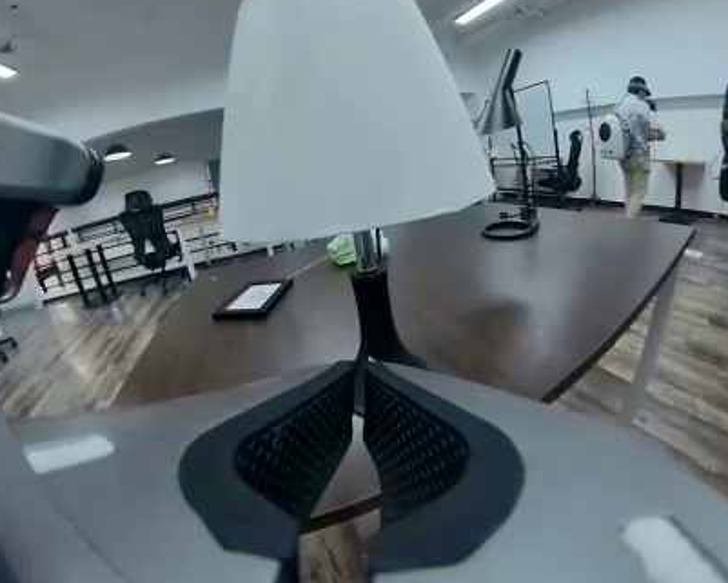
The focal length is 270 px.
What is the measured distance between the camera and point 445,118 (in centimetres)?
12.8

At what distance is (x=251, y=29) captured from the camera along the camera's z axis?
109mm

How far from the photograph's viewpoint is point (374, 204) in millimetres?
120

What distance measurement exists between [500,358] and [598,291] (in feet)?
0.733

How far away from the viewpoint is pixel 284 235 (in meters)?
0.128

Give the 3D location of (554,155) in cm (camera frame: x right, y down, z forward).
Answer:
(225.7, -150.0, 255.1)

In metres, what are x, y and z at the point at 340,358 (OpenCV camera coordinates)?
(-0.029, 0.084, 0.347)

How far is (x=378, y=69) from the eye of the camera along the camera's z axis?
0.110 metres

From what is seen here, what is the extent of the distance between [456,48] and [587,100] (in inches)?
96.39

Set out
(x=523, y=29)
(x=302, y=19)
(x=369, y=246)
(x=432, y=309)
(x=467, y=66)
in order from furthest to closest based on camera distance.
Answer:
(x=467, y=66), (x=523, y=29), (x=432, y=309), (x=369, y=246), (x=302, y=19)

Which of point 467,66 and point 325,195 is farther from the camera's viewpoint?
point 467,66

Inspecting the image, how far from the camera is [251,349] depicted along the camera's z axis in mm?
389

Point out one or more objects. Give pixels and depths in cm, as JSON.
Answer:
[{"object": "dark stem", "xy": [369, 296], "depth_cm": 24.8}]

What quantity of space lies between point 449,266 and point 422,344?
0.837 ft

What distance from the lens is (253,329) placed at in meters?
0.440

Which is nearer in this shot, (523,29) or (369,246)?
(369,246)

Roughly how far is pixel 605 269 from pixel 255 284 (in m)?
0.708

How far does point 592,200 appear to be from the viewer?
9.695ft
